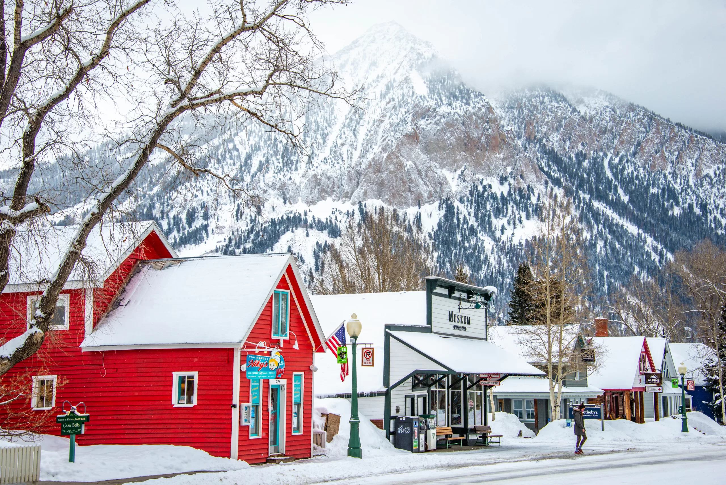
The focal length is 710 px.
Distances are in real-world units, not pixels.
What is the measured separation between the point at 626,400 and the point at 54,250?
44.2 meters

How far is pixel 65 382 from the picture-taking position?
18766mm

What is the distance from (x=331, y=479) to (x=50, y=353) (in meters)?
9.78

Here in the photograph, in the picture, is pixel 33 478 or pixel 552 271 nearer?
pixel 33 478

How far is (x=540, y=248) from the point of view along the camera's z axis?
4353 centimetres

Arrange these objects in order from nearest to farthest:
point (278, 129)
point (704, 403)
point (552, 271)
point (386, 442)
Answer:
point (278, 129)
point (386, 442)
point (552, 271)
point (704, 403)

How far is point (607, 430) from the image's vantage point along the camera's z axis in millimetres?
40250

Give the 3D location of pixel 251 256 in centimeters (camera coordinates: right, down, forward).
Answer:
(-376, 48, 2384)

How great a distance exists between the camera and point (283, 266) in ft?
75.0

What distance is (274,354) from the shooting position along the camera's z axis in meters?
21.8

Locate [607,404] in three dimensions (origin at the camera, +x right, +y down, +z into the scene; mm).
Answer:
(17628, 11697, 51188)

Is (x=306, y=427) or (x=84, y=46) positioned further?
(x=306, y=427)

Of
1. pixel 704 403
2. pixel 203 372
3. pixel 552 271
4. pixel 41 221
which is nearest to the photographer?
pixel 41 221

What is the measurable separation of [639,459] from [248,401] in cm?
1408

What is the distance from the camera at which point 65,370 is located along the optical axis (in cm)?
2131

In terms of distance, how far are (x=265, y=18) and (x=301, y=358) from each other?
513 inches

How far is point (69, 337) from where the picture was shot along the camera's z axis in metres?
21.5

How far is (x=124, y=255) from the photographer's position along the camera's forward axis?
21547mm

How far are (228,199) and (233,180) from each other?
681 millimetres

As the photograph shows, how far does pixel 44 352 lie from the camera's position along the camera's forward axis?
20.0 metres

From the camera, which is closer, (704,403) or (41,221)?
(41,221)

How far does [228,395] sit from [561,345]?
26.3 metres

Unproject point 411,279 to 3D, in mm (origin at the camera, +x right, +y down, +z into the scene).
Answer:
(3812, 2895, 55219)
